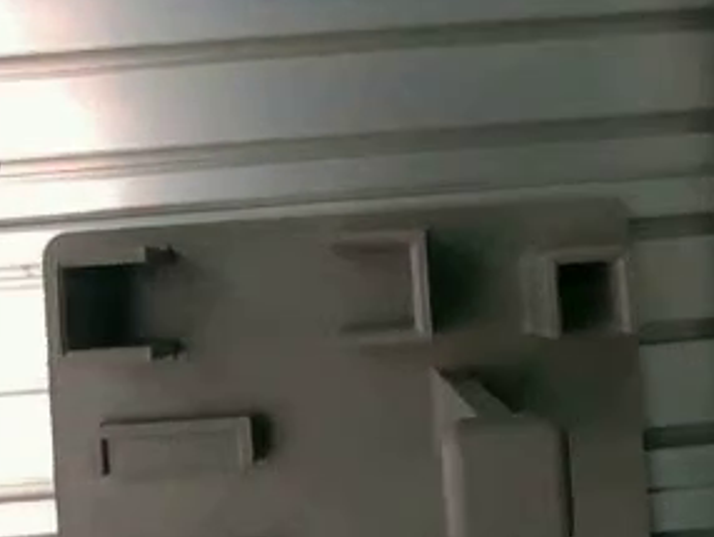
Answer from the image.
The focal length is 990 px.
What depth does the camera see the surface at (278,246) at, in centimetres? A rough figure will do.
around 37 centimetres
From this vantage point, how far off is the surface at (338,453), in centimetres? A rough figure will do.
around 37 centimetres
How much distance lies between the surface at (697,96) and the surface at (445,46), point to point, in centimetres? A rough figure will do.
around 10 centimetres
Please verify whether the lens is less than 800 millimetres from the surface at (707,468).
yes
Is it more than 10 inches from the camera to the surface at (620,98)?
yes
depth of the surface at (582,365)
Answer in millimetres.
around 367 millimetres
